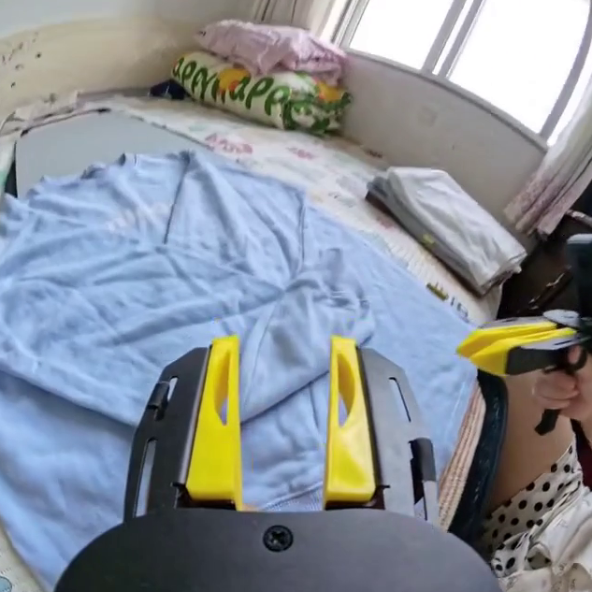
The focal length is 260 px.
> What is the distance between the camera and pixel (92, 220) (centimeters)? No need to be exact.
48
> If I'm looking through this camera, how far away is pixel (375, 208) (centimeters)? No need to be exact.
104
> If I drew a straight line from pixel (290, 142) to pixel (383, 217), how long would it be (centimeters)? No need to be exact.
91
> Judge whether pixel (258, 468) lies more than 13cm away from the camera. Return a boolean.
true
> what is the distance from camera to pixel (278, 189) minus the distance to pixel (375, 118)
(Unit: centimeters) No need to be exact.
-132
